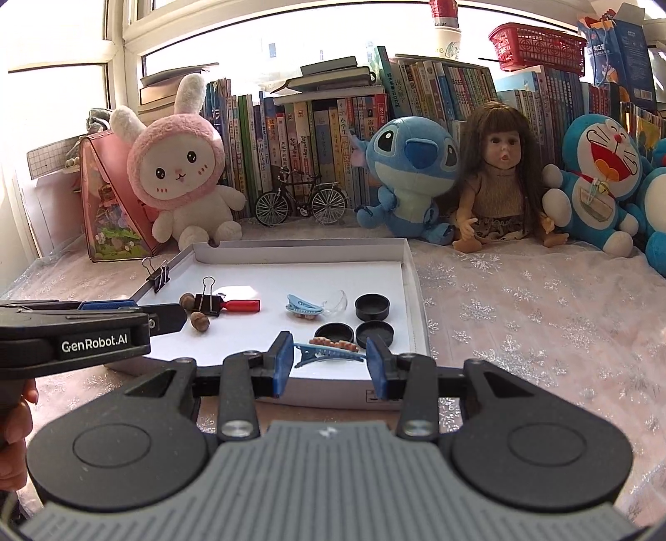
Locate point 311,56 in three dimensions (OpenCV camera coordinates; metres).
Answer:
(-0.043, -0.521, 0.651)

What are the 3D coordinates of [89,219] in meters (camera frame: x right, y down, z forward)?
(-0.461, -0.086, 0.462)

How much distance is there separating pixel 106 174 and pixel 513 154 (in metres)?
0.651

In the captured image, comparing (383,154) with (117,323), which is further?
(383,154)

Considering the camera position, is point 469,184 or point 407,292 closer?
point 407,292

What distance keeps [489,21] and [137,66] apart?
0.976 m

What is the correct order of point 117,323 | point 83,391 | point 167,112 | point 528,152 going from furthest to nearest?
1. point 167,112
2. point 528,152
3. point 83,391
4. point 117,323

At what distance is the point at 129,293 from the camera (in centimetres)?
36.7

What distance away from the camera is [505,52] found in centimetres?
45.4

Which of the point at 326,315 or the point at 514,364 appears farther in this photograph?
the point at 326,315

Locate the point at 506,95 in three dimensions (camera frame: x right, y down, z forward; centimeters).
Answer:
(34.3, -32.7, 46.3)

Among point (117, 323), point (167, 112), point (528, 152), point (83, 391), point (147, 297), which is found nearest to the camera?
point (117, 323)

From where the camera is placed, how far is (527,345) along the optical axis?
23.4cm

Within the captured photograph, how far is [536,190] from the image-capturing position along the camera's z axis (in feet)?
1.330

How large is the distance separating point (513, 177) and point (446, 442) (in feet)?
1.576

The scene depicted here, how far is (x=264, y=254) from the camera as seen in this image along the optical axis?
408mm

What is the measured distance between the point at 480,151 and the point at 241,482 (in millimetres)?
481

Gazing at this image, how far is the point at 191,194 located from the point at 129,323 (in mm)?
387

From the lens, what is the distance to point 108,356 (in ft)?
0.337

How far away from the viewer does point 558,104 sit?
0.428 m

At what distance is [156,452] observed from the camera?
1.73 inches

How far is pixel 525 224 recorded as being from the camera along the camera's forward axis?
0.424 metres

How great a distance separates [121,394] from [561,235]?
1.793 feet
